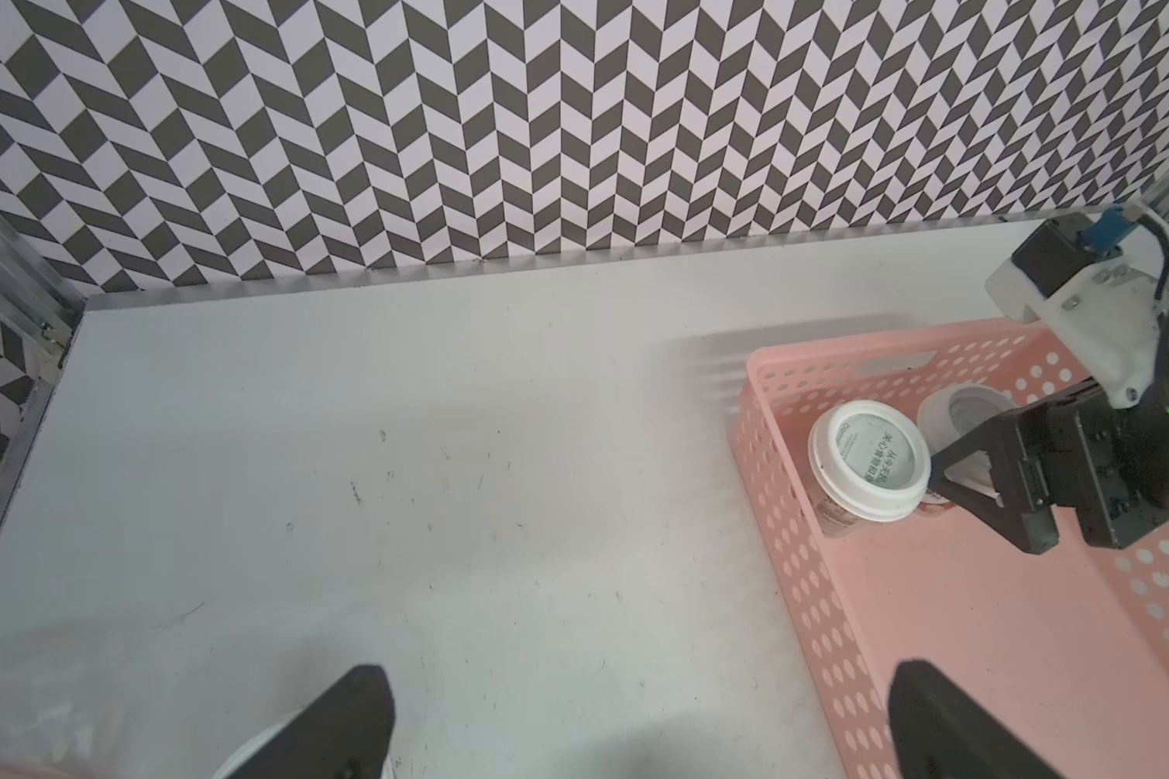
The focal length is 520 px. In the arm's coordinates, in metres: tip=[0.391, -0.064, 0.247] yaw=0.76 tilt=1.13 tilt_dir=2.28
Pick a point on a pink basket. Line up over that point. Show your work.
Pink basket: at (1140, 658)
Going straight down, the gripper lands at: (566, 757)
Error right in the image: about 0.377 m
Error up in the image: about 0.051 m
Image right, in the arm's axes = (cos(yaw), sin(yaw)) = (cos(0.76), sin(0.76)) = (0.725, 0.689)
Image up, in the arm's axes = (-sin(yaw), cos(yaw)) = (-0.689, 0.725)
Move = error right * image right + error up * image up = 0.377 * (0.725, 0.689) + 0.051 * (-0.689, 0.725) = (0.238, 0.297) m
New position = tip + move = (0.391, -0.064) + (0.238, 0.297) = (0.629, 0.233) m
Length of the move = sqrt(0.238^2 + 0.297^2) = 0.381 m
Lined up to begin with (within 0.02 m)? 0.381 >= 0.02, so no
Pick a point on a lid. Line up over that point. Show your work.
Lid: at (867, 445)
Going straight down, the gripper lands at: (566, 757)
Error right in the image: about 0.177 m
Error up in the image: about 0.147 m
Image right, in the arm's axes = (cos(yaw), sin(yaw)) = (cos(0.76), sin(0.76)) = (0.725, 0.689)
Image up, in the arm's axes = (-sin(yaw), cos(yaw)) = (-0.689, 0.725)
Move = error right * image right + error up * image up = 0.177 * (0.725, 0.689) + 0.147 * (-0.689, 0.725) = (0.027, 0.229) m
New position = tip + move = (0.391, -0.064) + (0.027, 0.229) = (0.418, 0.165) m
Length of the move = sqrt(0.027^2 + 0.229^2) = 0.231 m
Lined up to begin with (within 0.02 m)? 0.231 >= 0.02, so no
